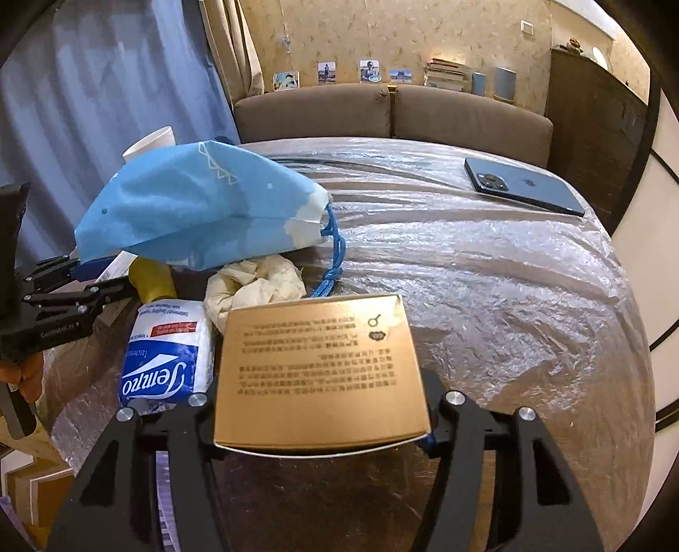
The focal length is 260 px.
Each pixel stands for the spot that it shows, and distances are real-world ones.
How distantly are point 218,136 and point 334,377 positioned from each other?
1648mm

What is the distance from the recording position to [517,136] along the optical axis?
0.95 meters

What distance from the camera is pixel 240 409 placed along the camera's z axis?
0.204 feet

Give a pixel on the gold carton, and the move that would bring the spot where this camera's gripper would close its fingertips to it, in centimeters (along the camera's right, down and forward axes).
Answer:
(318, 364), offset (-0.3, -1.5, -6.2)

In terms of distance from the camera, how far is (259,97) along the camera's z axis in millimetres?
1230

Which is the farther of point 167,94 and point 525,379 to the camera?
point 167,94

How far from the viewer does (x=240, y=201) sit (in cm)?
13.2

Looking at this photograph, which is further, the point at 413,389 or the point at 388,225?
the point at 388,225

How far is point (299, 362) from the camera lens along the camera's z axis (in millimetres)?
68

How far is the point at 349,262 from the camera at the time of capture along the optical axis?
16.4 cm

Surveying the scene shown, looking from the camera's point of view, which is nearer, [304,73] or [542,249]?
[542,249]

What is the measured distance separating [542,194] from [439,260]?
0.17m

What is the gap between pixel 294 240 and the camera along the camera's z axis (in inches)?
5.59

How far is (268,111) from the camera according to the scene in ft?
4.12

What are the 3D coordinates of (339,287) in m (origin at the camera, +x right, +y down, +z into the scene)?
(0.007, 0.001, 0.153)

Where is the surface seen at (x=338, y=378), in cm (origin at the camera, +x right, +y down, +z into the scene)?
(0.3, 2.4, 6.4)

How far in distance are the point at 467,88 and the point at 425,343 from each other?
1647 mm

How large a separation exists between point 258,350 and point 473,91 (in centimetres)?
171.9
